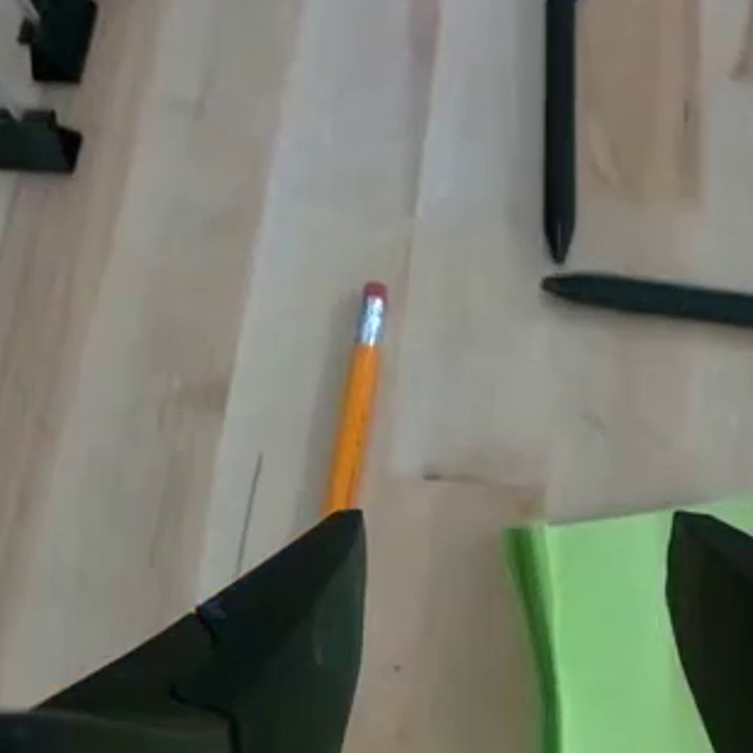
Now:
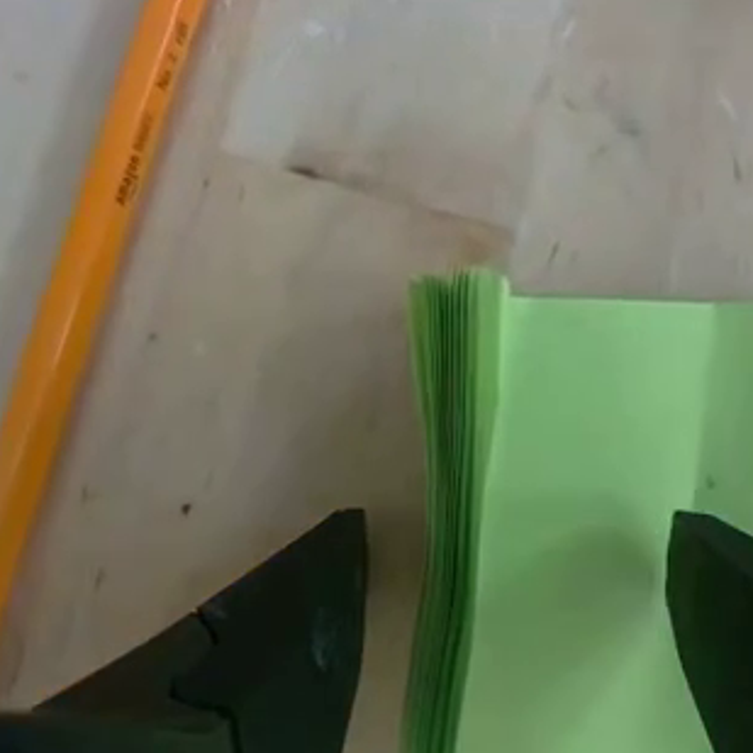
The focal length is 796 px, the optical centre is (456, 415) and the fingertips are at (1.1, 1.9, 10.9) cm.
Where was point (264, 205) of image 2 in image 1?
[414, 498]
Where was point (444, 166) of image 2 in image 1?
[506, 462]
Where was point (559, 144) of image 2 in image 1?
[560, 439]
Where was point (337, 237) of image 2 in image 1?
[453, 508]
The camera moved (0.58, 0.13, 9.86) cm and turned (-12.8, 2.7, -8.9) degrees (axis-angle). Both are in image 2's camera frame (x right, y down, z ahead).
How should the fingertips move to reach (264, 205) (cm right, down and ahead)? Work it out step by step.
Same point in image 1: (414, 498)
Lens distortion: small
Corrected for the turn = (414, 498) rotated by (12.8, -2.7, 8.9) degrees = (378, 310)
Shift in x = 378 − 264 = 114 px
Pixels from centre = 378 − 456 = -78 px
Depth = (focal length × move right − pixels from centre × move ahead) ÷ shift = (796 × 0.58 − (-78) × 9.86) ÷ 114 = (461.68 − (-769.08)) ÷ 114 = 1230.76 ÷ 114 = 10.8 cm
Right of the camera = (x − centre x) × depth ÷ focal length = (264 − 456) × 10.8 ÷ 796 = -2.6 cm
Down from the camera = (y − centre y) × depth ÷ focal length = (205 − 415) × 10.8 ÷ 796 = -2.8 cm
Offset = (right, down, depth) − fingertips = (-2.6, -2.8, 10.8) − (1.1, 1.9, 10.9) = (-3.7, -4.7, -0.1) cm
Would closing now pinch that exact spot? no
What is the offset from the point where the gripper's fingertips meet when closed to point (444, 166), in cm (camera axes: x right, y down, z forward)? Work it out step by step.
Same point in image 1: (506, 462)
Lens distortion: small
Corrected for the turn = (506, 462) rotated by (12.8, -2.7, 8.9) degrees = (475, 288)
Shift in y = 288 − 166 = 122 px
Pixels from centre = 288 − 415 = -127 px
Depth = (focal length × move down − pixels from centre × move ahead) ÷ shift = (796 × 0.13 − (-127) × 9.86) ÷ 122 = (103.48 − (-1252.22)) ÷ 122 = 1355.7 ÷ 122 = 11.1 cm
Right of the camera = (x − centre x) × depth ÷ focal length = (444 − 456) × 11.1 ÷ 796 = -0.2 cm
Down from the camera = (y − centre y) × depth ÷ focal length = (166 − 415) × 11.1 ÷ 796 = -3.5 cm
Offset = (right, down, depth) − fingertips = (-0.2, -3.5, 11.1) − (1.1, 1.9, 10.9) = (-1.3, -5.4, 0.2) cm
Would closing now pinch that exact spot? no
